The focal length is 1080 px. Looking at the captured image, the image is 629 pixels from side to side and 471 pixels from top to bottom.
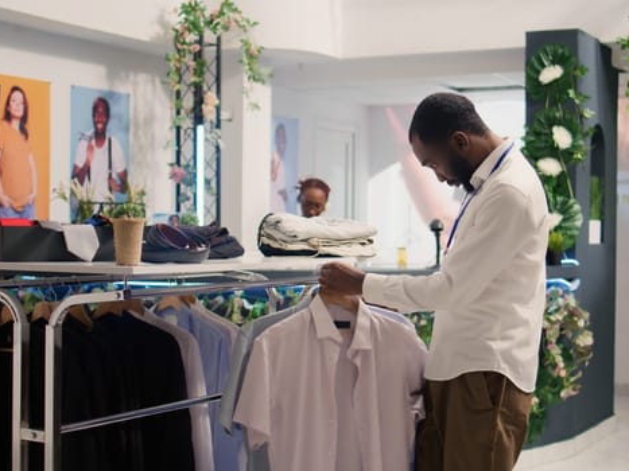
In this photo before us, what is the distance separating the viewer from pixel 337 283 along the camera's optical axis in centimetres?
318

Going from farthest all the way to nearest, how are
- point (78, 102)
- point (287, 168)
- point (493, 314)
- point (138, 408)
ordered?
point (287, 168), point (78, 102), point (138, 408), point (493, 314)

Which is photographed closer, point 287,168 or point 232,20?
point 232,20

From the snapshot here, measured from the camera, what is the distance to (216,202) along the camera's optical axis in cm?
823

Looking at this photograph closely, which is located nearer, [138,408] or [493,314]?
[493,314]

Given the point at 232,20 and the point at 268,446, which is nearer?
the point at 268,446

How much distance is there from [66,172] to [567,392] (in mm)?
3698

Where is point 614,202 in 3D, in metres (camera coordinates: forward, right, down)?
(8.08, 2.26, -0.25)

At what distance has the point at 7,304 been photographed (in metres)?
3.01

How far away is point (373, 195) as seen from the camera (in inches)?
473

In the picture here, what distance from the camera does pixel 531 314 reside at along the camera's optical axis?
3079mm

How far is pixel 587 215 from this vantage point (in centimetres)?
740

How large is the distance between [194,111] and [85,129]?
0.81 m

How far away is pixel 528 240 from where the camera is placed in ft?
9.88

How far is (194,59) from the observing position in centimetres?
792

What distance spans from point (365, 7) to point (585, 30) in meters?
1.76

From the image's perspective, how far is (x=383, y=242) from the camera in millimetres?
12010

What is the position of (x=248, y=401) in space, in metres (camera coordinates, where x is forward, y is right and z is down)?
(3.20, -0.20, 0.49)

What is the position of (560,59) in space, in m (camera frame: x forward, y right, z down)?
(7.21, 1.65, -1.18)

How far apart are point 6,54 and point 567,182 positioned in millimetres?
3809

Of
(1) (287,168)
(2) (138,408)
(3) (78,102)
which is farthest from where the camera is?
(1) (287,168)

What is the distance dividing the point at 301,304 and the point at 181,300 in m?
0.64

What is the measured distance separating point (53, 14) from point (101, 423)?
419cm
